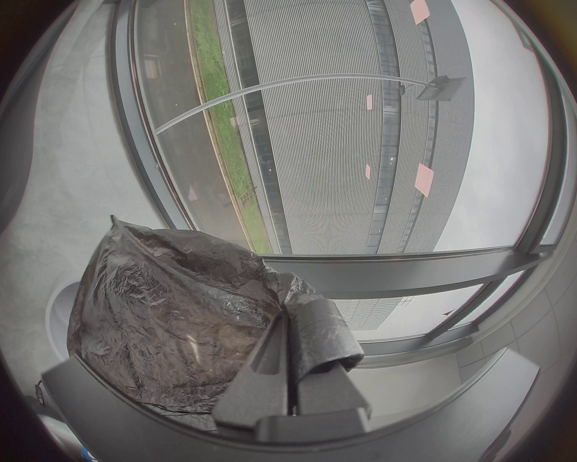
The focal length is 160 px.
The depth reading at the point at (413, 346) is 4 feet.
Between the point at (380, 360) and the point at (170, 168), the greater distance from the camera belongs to the point at (380, 360).
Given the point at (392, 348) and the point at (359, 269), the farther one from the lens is the point at (392, 348).
